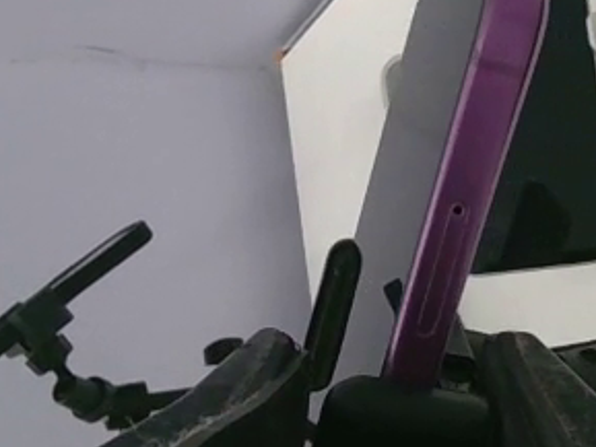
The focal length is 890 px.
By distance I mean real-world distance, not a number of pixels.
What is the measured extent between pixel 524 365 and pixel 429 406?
0.014 meters

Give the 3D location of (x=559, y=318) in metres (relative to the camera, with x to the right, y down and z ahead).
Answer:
(0.144, 0.052, 0.475)

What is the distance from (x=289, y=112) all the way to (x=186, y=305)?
0.211m

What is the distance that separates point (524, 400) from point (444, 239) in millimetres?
25

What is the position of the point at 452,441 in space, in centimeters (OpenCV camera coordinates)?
(2.0, 2.9, 11.5)

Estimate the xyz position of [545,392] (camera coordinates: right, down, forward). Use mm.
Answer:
(30, 20, 104)

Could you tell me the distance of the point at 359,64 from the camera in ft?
2.335

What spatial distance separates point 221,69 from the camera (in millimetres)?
933

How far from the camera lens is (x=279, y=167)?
3.066 feet

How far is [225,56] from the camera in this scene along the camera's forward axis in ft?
2.996

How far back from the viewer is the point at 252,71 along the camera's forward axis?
0.945m

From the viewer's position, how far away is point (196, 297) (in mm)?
880

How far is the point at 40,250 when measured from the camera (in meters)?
0.842

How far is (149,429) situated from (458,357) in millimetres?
51

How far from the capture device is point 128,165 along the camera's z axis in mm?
883

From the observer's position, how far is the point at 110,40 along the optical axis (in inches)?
33.26
